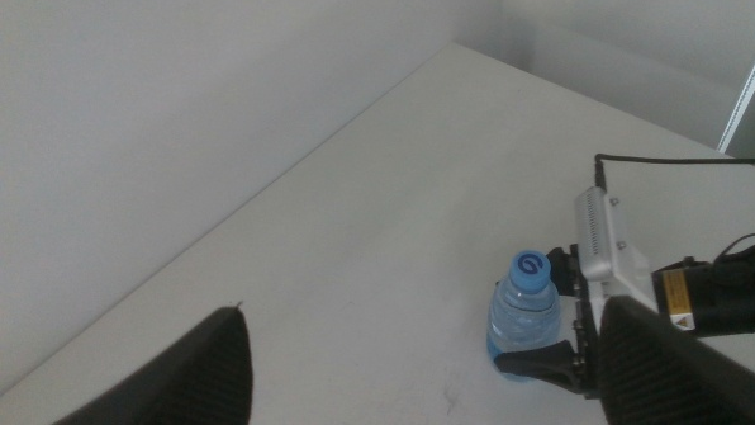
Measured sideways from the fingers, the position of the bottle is 9.7 centimetres right.
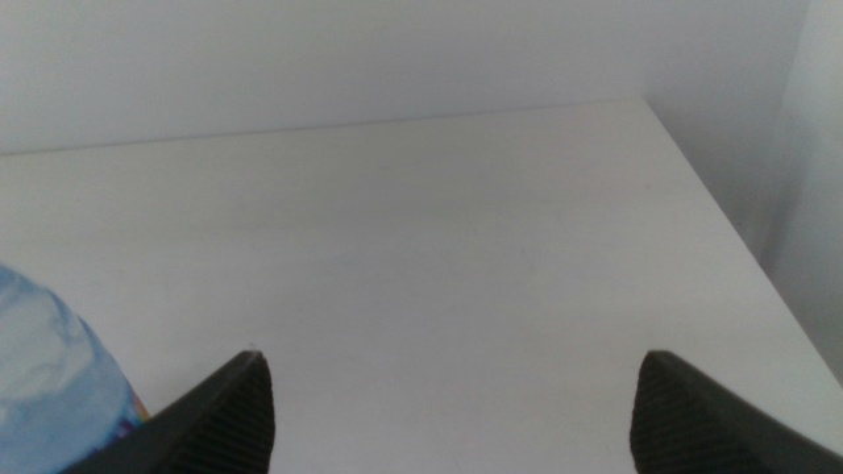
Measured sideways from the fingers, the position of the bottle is 14.7 centimetres left.
